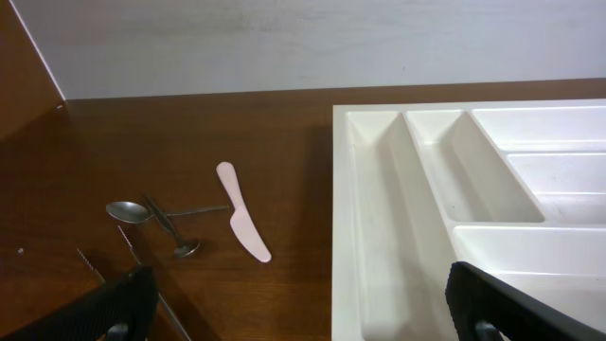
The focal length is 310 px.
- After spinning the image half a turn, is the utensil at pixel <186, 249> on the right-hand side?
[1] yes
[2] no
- [1]
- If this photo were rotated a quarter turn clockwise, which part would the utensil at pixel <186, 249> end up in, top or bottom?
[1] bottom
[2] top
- [2]
